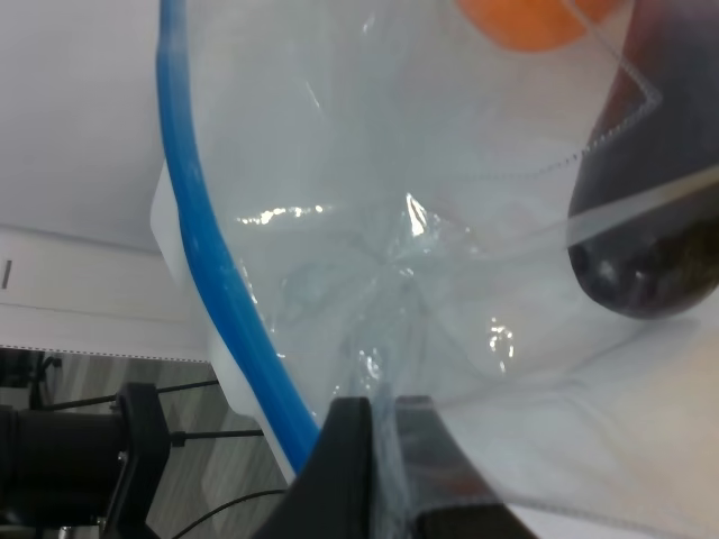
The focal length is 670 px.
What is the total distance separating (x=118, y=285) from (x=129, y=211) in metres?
0.637

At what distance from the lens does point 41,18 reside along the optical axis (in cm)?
80.4

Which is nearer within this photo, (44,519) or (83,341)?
(44,519)

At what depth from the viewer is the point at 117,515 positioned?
2.029ft

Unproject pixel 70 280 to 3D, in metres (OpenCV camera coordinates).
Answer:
(-0.641, 0.015, 1.524)

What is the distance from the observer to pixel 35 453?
1.908 ft

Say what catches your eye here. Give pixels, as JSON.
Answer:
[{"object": "blue strip", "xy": [197, 226]}]

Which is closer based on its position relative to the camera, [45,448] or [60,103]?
[45,448]

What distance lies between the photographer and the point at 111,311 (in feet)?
5.256

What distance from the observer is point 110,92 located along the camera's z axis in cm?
88.1

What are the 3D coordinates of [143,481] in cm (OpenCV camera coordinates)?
(-19.1, 18.6, 61.1)

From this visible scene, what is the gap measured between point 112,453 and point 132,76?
0.500 m

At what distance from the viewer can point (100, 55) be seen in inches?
33.58

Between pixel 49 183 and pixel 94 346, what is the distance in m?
0.777

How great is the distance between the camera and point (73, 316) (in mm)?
1580

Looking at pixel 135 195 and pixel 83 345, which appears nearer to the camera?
pixel 135 195

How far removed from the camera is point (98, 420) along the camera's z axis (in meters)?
0.629

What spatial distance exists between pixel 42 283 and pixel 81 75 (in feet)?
2.575
